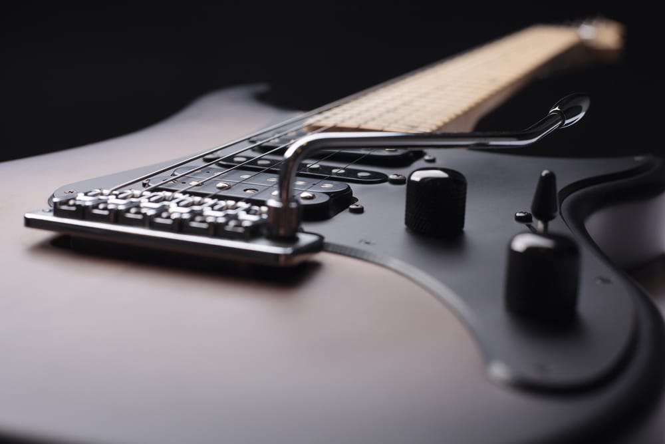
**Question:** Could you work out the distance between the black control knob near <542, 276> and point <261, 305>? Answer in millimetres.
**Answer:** 61

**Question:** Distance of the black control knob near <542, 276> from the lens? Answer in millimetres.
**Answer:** 228

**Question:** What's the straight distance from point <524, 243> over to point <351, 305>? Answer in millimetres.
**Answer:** 40

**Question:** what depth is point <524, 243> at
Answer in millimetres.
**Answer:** 230

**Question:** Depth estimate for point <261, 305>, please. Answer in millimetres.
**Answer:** 241

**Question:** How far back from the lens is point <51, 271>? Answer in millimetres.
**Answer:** 260

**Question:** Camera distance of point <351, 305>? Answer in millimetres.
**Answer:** 242

